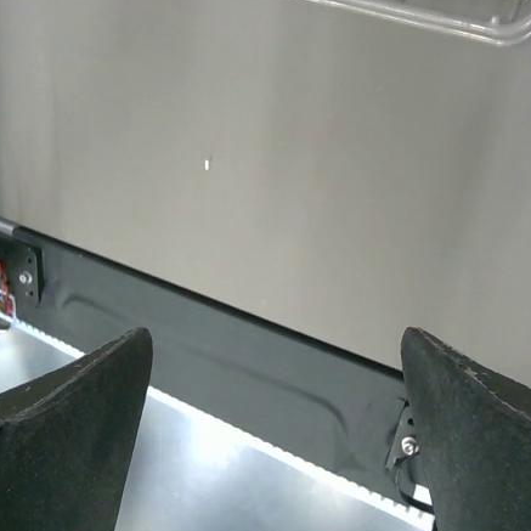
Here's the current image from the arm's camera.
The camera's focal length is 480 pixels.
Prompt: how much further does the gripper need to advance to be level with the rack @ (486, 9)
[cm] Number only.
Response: 21.6

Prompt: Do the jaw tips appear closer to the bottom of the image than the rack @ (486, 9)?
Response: yes

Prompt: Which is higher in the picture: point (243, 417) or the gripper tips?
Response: the gripper tips

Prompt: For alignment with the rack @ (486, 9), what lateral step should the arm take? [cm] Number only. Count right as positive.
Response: 12.2

